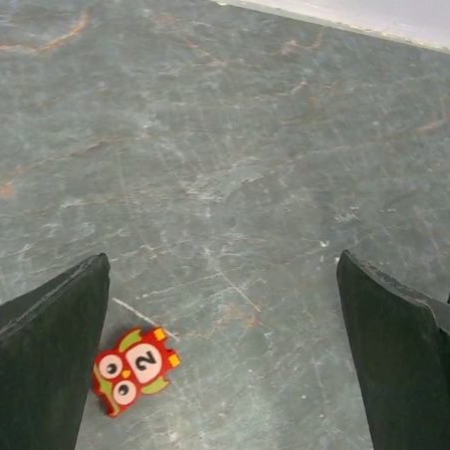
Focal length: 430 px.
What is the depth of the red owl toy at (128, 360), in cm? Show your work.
Real span ≈ 4.8 cm
Edges: (118, 342), (148, 394)
Apparent span = √((148 - 118)² + (394 - 342)²) = 60 px
Distance = focal length × real span / apparent span = 430 × 4.8 / 60 = 34.4 cm
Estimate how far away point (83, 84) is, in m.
0.439
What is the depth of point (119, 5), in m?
0.493
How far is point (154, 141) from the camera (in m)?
0.450
